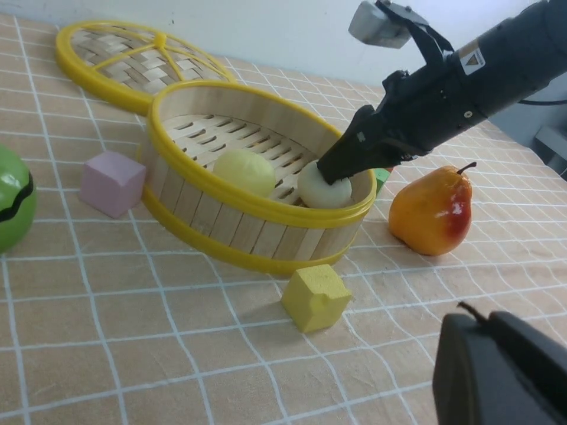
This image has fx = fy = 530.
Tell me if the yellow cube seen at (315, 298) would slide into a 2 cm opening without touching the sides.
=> no
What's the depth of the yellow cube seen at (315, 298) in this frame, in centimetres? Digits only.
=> 39.0
